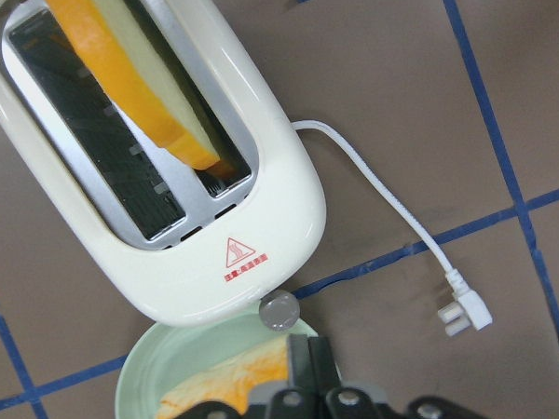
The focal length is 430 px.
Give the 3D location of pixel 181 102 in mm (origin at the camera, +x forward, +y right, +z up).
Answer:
(207, -47, 51)

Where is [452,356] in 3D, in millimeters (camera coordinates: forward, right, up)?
(398, 158, -134)

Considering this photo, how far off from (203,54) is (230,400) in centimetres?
26.6

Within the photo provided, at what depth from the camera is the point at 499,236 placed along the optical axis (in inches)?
15.34

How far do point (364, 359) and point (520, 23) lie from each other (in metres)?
0.326

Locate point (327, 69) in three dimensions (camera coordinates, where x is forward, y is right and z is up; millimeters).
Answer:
(374, 41, 121)

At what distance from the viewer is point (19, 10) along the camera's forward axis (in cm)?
21.6

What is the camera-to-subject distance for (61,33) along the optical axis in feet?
0.752

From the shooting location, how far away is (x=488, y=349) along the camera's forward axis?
1.308ft

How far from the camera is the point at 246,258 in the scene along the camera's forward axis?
0.226 m

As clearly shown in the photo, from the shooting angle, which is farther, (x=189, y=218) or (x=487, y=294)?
(x=487, y=294)

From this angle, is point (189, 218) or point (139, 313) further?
point (139, 313)

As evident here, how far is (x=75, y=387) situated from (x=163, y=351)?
0.092 m

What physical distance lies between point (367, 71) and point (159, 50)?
0.207 m

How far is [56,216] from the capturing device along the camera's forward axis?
38.1 cm

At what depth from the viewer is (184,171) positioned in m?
0.227

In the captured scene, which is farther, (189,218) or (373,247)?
(373,247)

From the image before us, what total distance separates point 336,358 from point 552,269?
21.1 centimetres

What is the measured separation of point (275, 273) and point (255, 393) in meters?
0.095

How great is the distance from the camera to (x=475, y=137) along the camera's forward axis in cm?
38.1

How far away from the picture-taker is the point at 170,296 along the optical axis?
0.229 meters
